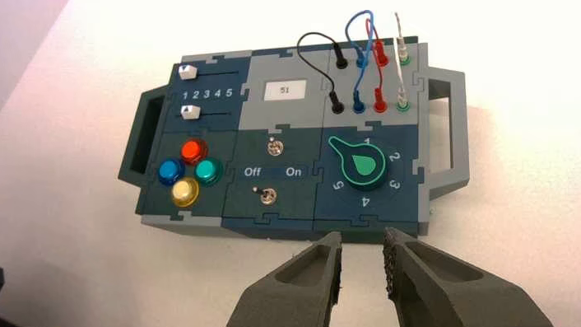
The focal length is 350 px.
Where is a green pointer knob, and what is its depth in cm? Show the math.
Location: (364, 166)
Edges: (351, 185), (360, 143)
Span in the image = √((360 - 351)² + (185 - 143)²) = 43 px
Real span ≈ 4.2 cm
Distance = focal length · real span / span in the image = 350 · 4.2 / 43 = 34.2 cm
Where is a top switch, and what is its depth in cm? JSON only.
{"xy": [188, 70], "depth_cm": 42.3}
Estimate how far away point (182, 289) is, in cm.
44.1
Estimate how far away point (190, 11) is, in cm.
60.2
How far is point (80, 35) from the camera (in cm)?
64.9
